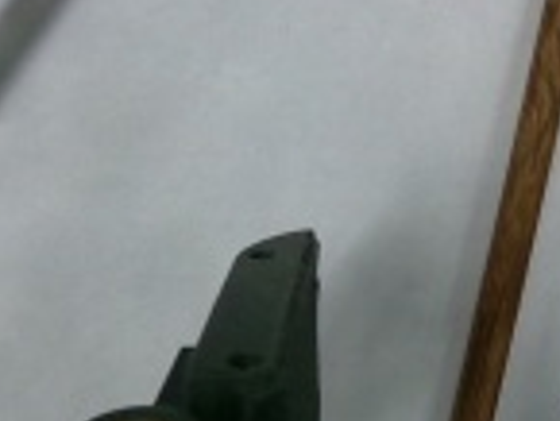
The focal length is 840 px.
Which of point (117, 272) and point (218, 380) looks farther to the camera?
point (117, 272)

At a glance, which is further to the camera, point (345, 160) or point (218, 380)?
point (345, 160)

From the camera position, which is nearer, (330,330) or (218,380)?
(218,380)

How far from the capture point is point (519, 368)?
12.7 centimetres

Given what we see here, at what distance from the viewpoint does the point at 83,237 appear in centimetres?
13.5

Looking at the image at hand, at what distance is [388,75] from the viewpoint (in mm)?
129

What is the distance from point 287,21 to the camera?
0.130m

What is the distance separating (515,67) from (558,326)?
1.60 inches

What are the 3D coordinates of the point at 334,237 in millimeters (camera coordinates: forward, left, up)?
(130, -9, -4)

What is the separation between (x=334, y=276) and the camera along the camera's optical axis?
0.427 feet

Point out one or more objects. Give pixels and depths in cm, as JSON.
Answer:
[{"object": "brown wooden chopstick", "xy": [515, 256], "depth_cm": 12.7}]

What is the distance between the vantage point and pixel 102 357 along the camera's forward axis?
0.135 m

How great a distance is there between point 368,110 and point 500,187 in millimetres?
24

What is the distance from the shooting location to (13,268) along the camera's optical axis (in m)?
0.136

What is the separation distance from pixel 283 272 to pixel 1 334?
0.209 ft

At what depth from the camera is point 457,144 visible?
0.128 meters

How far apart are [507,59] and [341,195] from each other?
0.033 metres

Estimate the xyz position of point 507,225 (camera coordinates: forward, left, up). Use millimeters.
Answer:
(126, -35, -2)
